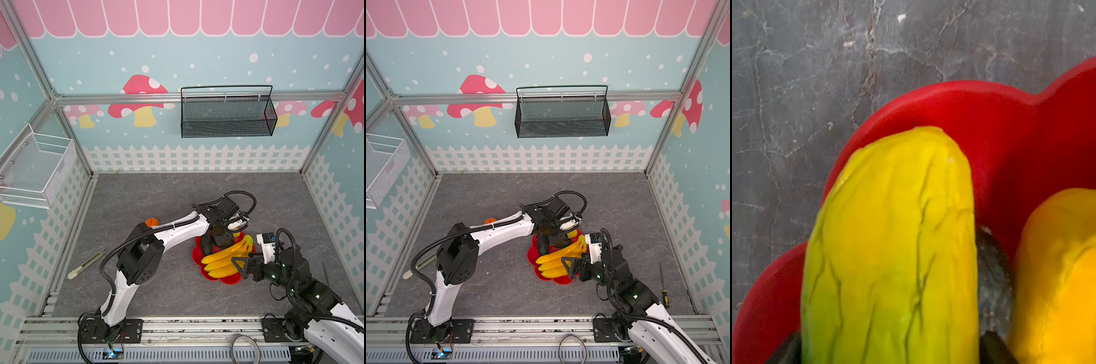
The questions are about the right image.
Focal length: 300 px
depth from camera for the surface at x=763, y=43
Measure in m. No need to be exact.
0.16
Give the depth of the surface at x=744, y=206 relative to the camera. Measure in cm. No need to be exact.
16
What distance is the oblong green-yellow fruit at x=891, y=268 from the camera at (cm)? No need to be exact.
7
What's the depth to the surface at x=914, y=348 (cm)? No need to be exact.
7
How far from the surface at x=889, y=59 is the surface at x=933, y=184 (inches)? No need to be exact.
4
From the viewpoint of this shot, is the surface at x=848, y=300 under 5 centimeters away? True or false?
False
